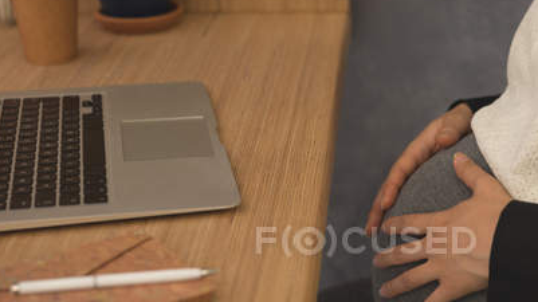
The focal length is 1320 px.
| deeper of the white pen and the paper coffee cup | The paper coffee cup |
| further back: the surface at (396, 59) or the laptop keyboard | The surface at (396, 59) |
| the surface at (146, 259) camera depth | 101.6 cm |
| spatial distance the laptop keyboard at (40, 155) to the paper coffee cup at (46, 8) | 30.7 cm |
